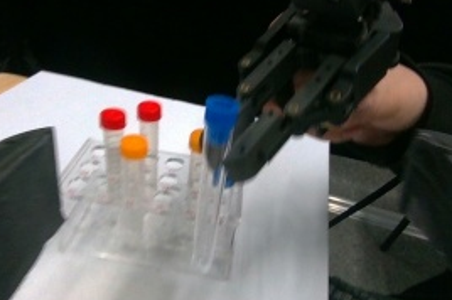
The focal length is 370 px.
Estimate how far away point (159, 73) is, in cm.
124.0
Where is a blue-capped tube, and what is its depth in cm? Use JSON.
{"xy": [221, 105], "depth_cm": 18.7}
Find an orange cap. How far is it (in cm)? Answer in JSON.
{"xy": [134, 142], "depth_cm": 27.4}
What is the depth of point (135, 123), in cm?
52.7
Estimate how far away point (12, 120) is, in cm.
50.7
